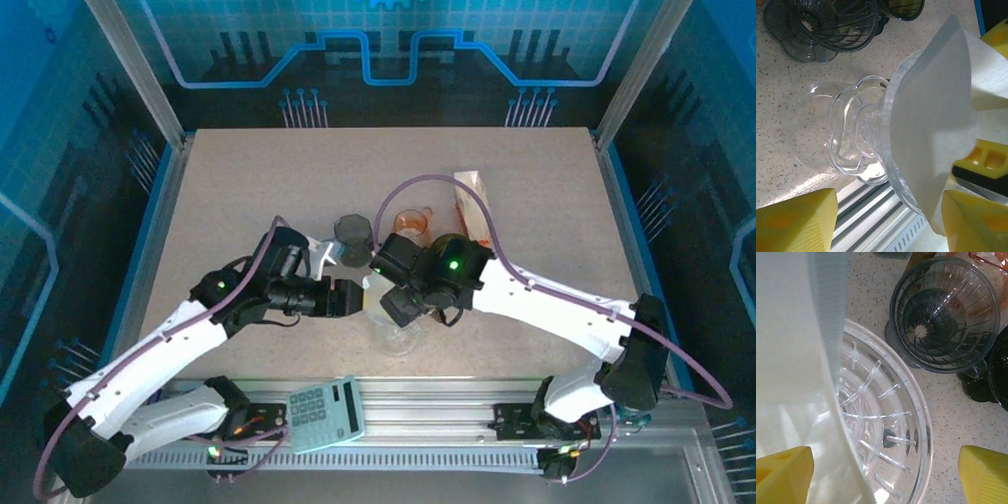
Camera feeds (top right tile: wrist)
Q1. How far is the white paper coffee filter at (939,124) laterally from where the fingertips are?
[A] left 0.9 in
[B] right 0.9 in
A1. [B] right 0.9 in

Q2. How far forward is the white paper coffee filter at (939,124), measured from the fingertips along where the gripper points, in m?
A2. 0.022 m.

